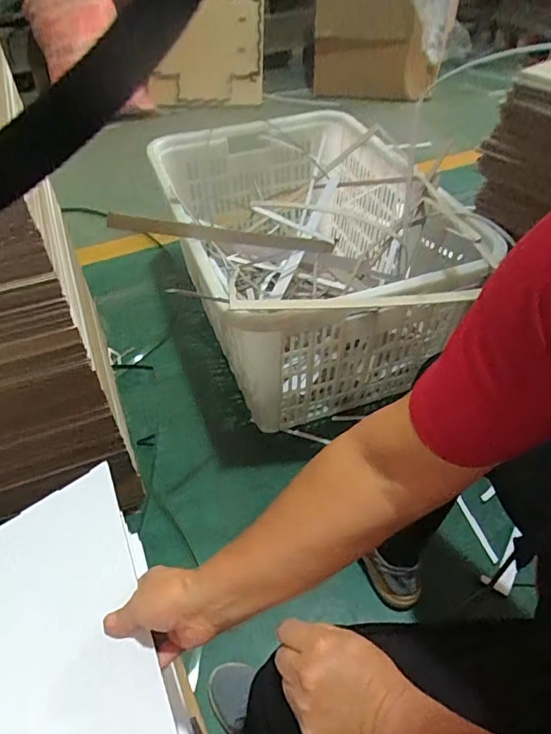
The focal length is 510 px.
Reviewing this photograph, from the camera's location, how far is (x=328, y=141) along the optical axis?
53.02 inches

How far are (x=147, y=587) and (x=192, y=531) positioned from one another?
0.586 metres

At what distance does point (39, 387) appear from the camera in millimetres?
731

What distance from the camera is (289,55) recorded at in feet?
7.939

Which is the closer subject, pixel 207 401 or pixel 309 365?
pixel 309 365

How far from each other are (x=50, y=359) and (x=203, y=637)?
44.0 centimetres

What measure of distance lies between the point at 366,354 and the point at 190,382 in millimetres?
478

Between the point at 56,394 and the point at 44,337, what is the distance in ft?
0.365

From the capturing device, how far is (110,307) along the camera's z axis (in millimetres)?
1482

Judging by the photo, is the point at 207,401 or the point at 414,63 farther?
the point at 414,63

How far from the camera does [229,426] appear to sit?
120.5cm

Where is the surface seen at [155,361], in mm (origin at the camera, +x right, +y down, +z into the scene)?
(-317, -14, 1334)

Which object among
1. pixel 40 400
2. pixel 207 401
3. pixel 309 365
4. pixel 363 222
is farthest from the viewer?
pixel 363 222

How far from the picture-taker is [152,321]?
1480mm

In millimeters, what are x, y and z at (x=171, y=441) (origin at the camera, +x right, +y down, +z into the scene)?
(-240, 171, 1169)

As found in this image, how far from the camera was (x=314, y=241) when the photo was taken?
1121 mm

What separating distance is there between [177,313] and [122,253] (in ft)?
1.354

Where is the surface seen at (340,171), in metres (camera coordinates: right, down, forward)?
(0.166, -0.499, 1.292)

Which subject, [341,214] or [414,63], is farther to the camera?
[414,63]

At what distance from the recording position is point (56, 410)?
778mm

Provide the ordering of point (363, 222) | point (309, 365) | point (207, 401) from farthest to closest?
1. point (363, 222)
2. point (207, 401)
3. point (309, 365)

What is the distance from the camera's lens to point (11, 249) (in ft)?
1.905

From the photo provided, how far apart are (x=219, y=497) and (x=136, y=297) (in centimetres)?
71.0
